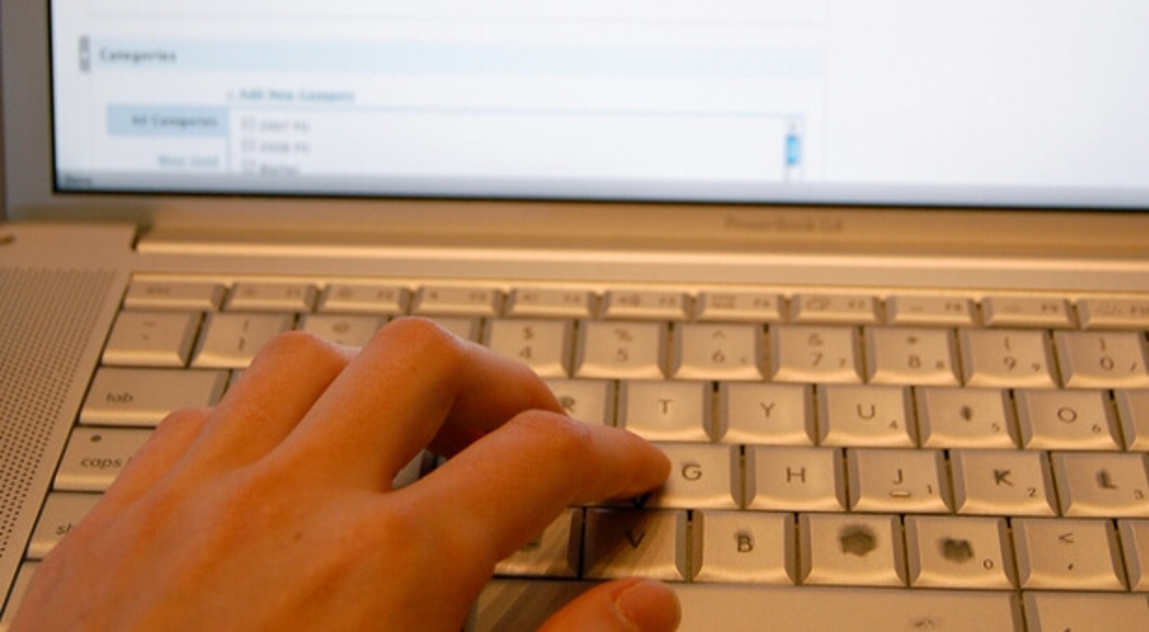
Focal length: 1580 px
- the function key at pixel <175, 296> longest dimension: 18 millimetres
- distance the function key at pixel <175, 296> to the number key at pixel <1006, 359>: 156 millimetres
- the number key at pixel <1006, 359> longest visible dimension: 16 millimetres
